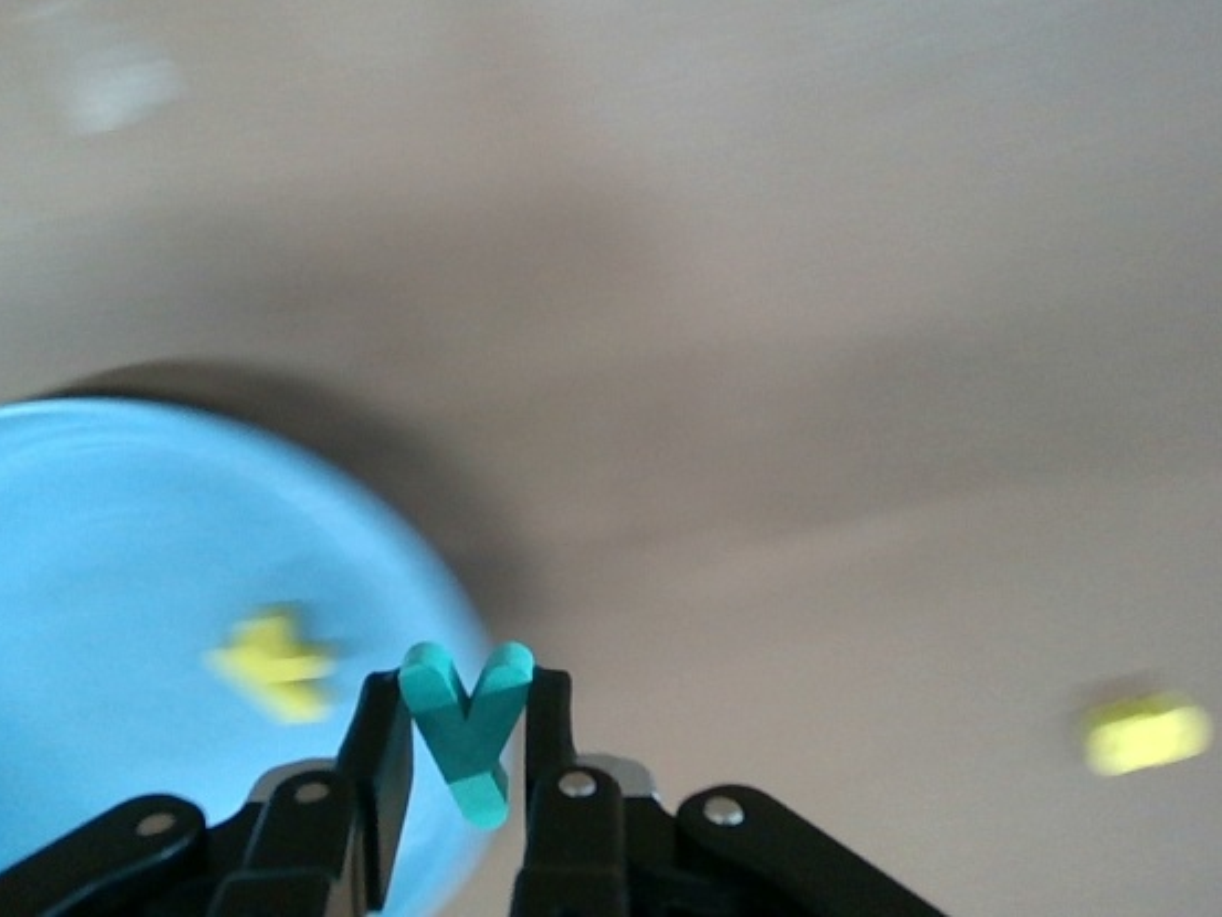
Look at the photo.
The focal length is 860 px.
**What width must the gripper clear to close on the yellow letter near (272, 661) (centimetres)?**
3.6 centimetres.

**How far is the yellow letter near (272, 661) from where the picture was taken (centimetres)?**
24.1 centimetres.

